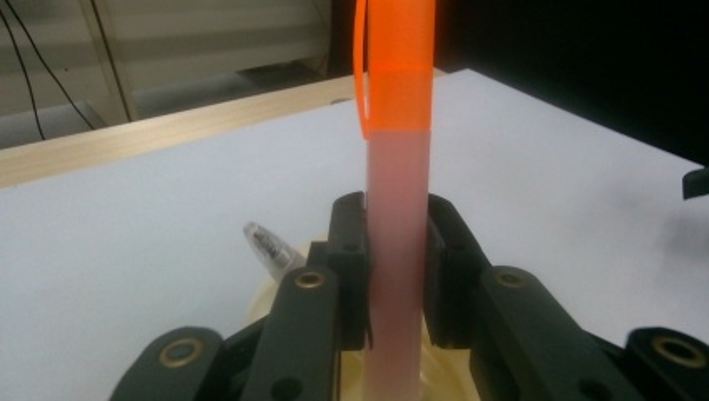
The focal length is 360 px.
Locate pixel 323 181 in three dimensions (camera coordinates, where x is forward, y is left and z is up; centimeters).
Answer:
(32.7, 2.8, 1.8)

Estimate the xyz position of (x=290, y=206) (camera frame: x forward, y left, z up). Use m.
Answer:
(0.296, 0.053, -0.004)

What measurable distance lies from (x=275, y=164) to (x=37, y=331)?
202mm

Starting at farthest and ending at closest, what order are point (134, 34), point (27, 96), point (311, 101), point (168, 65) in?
point (168, 65), point (134, 34), point (27, 96), point (311, 101)

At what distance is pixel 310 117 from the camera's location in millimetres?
413

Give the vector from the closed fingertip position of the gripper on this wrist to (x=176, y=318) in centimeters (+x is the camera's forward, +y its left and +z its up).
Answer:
(9.7, 11.4, -6.1)

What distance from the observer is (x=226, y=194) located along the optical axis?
297 mm

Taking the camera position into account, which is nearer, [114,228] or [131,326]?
[131,326]

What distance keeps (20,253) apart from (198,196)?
0.371ft

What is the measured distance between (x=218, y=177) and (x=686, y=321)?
37.1cm

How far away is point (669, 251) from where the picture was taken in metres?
0.309

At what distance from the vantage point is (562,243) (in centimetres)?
30.2

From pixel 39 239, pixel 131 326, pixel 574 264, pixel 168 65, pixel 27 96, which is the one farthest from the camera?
pixel 168 65

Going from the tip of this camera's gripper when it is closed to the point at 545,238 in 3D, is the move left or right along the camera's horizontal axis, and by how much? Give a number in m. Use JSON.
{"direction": "right", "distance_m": 0.151}

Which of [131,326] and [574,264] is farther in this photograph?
[574,264]

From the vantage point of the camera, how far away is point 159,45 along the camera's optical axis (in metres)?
1.285

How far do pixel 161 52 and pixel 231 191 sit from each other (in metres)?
1.275

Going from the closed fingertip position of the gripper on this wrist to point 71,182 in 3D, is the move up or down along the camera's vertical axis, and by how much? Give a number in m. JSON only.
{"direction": "up", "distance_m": 0.022}

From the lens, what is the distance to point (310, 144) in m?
0.371

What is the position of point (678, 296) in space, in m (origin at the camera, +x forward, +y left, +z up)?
(0.271, -0.243, -0.072)

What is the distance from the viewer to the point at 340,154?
36.4cm

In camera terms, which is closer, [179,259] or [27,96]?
[179,259]

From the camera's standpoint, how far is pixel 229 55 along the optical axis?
58.36 inches

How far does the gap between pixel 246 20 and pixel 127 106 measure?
0.562 meters

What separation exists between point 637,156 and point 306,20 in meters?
1.523

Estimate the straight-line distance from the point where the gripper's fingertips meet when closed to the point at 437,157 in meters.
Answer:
0.283

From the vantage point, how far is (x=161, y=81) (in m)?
1.351
